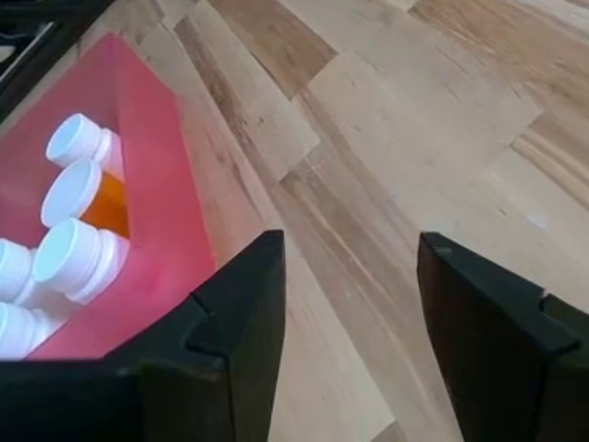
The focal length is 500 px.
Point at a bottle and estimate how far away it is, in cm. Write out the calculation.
Position in the image: (79, 261)
Opposite edges: (62, 292), (94, 229)
Apparent span = sqrt((94 - 62)**2 + (292 - 229)**2) = 71 px
True span ~ 3.5 cm
Distance from the camera = focal length * true span / apparent span = 500 * 3.5 / 71 = 24.6 cm
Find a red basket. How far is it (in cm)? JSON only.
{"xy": [127, 110], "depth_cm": 31.7}
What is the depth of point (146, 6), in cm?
58.6
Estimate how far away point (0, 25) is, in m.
0.68
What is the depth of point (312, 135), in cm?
29.8
